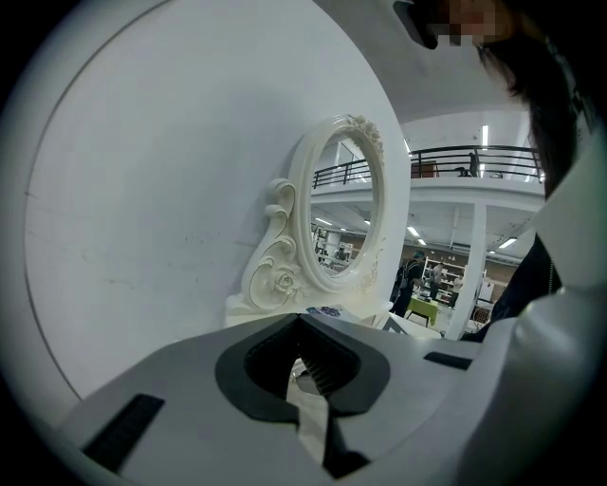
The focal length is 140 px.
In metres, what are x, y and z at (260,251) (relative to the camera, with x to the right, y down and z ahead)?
(-0.092, 0.019, 0.310)

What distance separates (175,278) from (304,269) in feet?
1.028

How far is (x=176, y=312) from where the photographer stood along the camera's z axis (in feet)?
0.823

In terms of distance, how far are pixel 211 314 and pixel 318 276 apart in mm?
304

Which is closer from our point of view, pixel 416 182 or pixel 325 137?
pixel 325 137

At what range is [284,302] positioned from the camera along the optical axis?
35.5cm

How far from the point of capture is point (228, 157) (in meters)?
0.277

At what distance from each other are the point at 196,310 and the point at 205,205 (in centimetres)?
24.9

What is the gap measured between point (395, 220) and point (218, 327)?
1035mm

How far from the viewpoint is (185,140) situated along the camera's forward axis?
0.215 m

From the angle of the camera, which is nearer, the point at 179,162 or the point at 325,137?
the point at 179,162

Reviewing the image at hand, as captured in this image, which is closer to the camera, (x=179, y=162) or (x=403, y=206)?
(x=179, y=162)

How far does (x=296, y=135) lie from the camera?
1.176 ft

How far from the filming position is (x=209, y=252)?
0.288 meters

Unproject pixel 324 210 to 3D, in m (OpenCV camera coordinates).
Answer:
(0.072, -0.101, 0.437)

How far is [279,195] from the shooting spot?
0.306 meters

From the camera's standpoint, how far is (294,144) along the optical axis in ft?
1.185
